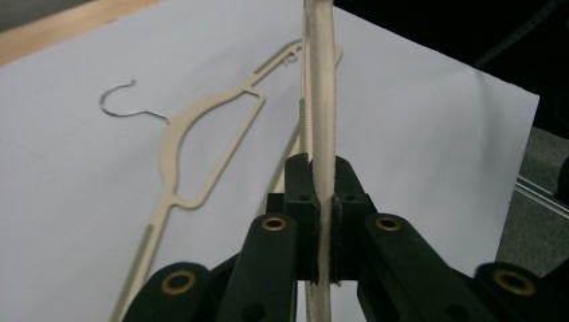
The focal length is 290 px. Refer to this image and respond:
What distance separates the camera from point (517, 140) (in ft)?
1.068

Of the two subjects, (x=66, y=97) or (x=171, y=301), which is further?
(x=66, y=97)

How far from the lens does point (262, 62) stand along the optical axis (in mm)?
359

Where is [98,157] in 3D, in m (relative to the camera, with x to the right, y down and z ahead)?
(-0.166, -0.003, 0.258)

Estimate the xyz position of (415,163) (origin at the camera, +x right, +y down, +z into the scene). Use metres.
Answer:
(0.131, 0.002, 0.292)

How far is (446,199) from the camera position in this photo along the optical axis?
0.271m

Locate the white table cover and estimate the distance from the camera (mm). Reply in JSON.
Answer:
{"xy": [81, 222], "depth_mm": 223}

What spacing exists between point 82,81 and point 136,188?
0.156 meters

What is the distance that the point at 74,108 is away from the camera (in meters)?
0.287

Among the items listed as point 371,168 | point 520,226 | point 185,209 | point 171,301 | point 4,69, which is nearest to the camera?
point 171,301

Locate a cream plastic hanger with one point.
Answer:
(320, 81)

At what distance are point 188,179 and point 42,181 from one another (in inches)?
4.62

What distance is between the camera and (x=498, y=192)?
11.06 inches

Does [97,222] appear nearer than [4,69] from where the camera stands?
Yes

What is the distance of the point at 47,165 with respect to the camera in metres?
0.248

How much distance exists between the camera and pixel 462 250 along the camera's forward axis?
243 millimetres

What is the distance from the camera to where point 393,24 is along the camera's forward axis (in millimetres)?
501

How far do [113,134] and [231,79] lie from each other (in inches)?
5.37

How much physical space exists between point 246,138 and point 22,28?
351 mm
